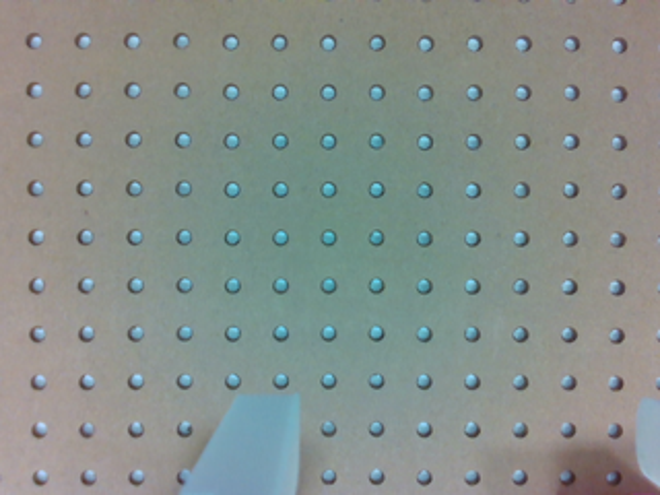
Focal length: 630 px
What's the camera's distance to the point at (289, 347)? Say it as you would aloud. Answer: Thirty-three centimetres
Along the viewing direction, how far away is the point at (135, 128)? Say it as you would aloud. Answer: Thirty-two centimetres
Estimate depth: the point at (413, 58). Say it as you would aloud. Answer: Thirty-two centimetres
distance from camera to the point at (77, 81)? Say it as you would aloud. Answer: Thirty-two centimetres
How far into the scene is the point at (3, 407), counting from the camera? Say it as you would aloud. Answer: Thirty-three centimetres
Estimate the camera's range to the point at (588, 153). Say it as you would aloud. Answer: Thirty-three centimetres
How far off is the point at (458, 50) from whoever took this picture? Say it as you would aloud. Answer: Thirty-two centimetres
